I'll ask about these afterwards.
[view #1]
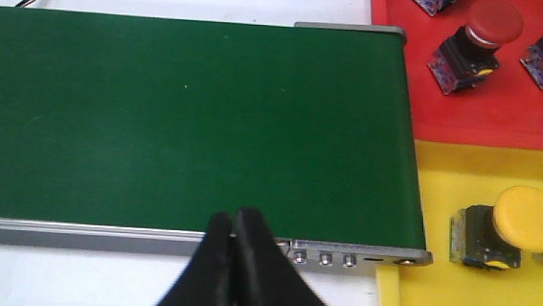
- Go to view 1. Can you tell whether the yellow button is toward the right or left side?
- Right.
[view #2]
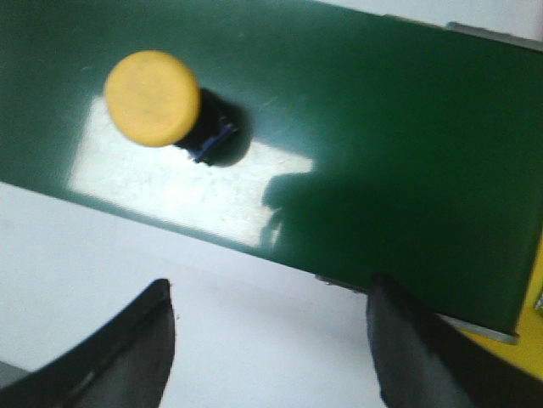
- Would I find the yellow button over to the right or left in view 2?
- Left.
